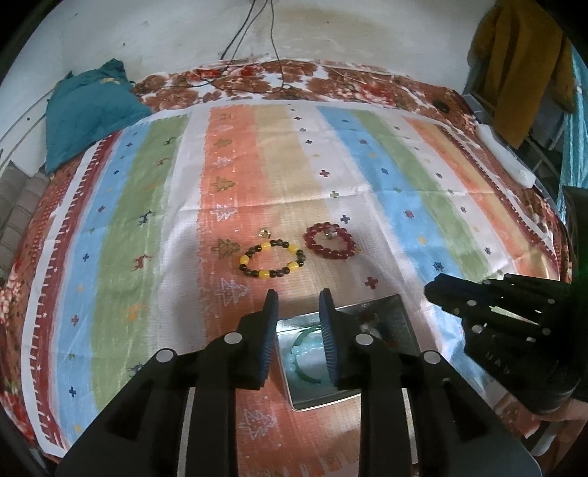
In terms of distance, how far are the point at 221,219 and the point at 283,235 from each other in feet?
0.327

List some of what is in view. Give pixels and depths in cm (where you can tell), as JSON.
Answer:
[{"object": "pale blue bracelet", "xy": [300, 358]}, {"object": "metal tin", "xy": [399, 312], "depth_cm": 22.1}]

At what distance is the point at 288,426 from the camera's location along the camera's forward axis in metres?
0.185

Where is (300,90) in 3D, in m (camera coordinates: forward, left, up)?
(0.651, -0.007, 0.521)

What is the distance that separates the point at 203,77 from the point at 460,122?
1151 mm

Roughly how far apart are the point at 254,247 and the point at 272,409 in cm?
21.3

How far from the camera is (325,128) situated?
0.522 metres

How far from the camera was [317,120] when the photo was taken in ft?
1.773

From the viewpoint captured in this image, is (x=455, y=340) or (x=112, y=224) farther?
(x=112, y=224)

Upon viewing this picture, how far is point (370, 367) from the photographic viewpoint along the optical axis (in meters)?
0.063

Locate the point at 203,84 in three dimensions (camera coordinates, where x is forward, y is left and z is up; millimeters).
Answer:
(606, 336, 559)

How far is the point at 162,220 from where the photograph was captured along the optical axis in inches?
12.43

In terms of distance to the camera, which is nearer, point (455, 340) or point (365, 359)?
point (365, 359)

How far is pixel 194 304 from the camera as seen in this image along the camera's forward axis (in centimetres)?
25.1

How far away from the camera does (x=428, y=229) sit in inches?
14.77

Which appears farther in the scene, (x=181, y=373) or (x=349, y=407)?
(x=349, y=407)

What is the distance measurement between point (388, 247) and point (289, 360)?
0.224m

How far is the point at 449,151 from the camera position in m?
0.595
